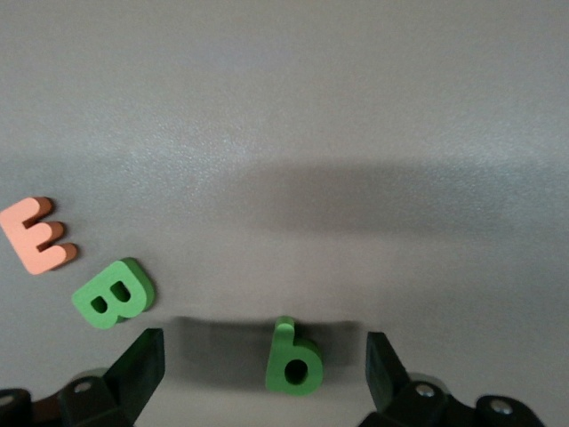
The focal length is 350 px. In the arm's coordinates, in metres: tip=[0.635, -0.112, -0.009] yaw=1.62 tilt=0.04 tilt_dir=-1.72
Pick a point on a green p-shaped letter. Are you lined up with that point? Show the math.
Green p-shaped letter: pixel (293, 359)
Where the gripper would land: (265, 347)
Offset right in the image: about 0.014 m
Offset up in the image: about -0.004 m
Image right, in the arm's axes = (cos(yaw), sin(yaw)) = (cos(1.62), sin(1.62)) = (-0.049, 0.999)
Image up, in the arm's axes = (-sin(yaw), cos(yaw)) = (-0.999, -0.049)
Move = offset right * image right + offset up * image up = 0.014 * (-0.049, 0.999) + (-0.004) * (-0.999, -0.049) = (0.003, 0.014) m
New position = tip + move = (0.635, -0.112) + (0.003, 0.014) = (0.638, -0.098) m
Length of the move = sqrt(0.003^2 + 0.014^2) = 0.014 m
Lined up (within 0.02 m)? 0.014 < 0.02, so yes
